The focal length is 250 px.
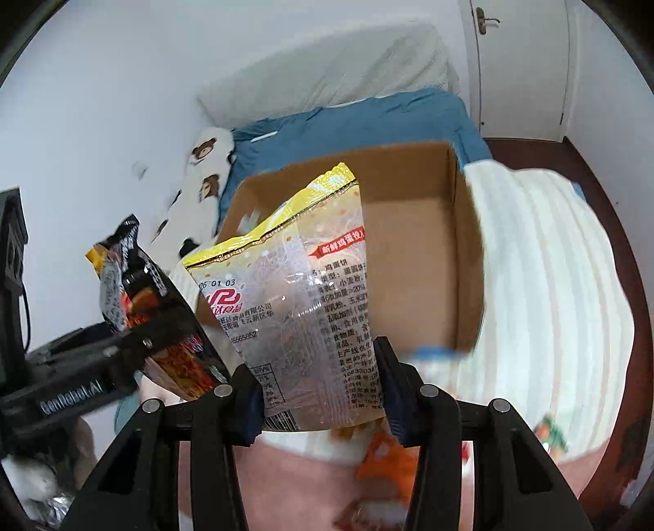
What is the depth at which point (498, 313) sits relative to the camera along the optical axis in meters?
0.275

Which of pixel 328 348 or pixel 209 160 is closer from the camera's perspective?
pixel 328 348

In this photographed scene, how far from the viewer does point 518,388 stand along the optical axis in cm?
22.9

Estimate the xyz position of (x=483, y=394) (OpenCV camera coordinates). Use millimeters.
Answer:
(210, 148, 249)

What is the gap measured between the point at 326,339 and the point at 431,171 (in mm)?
360

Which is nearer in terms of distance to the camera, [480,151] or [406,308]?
[406,308]

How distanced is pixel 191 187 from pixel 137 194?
359 millimetres

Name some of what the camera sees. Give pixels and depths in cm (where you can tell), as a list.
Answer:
- yellow-topped egg biscuit bag (303, 302): 8.0 cm
- striped blanket (552, 286)

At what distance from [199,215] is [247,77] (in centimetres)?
108.5

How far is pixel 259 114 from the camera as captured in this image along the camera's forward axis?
5.100ft

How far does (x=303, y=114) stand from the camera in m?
1.479

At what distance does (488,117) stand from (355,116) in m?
1.161

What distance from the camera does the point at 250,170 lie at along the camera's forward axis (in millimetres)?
1395

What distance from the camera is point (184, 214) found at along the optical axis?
1.204 m

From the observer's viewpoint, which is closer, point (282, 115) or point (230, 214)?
point (230, 214)

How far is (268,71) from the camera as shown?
122.6cm

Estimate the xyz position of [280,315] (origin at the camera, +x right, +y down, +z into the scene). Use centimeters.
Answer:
(-1.3, 1.1, 8.0)

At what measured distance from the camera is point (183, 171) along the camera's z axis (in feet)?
4.517
